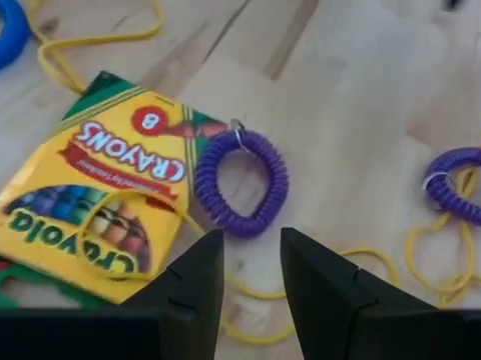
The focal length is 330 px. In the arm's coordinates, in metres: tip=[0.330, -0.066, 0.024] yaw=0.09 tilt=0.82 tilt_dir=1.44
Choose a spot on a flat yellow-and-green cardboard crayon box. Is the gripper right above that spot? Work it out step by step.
Flat yellow-and-green cardboard crayon box: pixel (92, 216)
Going straight down, the gripper lands at: (226, 263)
Gap right in the image ≈ -0.058 m
Gap up in the image ≈ 0.013 m
Image right, in the arm's axes = (cos(yaw), sin(yaw)) = (cos(0.09), sin(0.09)) = (0.996, 0.090)
Image up, in the arm's axes = (-sin(yaw), cos(yaw)) = (-0.090, 0.996)
Move = gap right * image right + gap up * image up = -0.058 * (0.996, 0.090) + 0.013 * (-0.090, 0.996) = (-0.059, 0.008) m
Goal = tip + move = (0.330, -0.066) + (-0.059, 0.008) = (0.271, -0.058) m
Distance to move = sqrt((-0.059)^2 + 0.008^2) = 0.060 m
Lined up (within 0.02 m)? 0.060 >= 0.02, so no
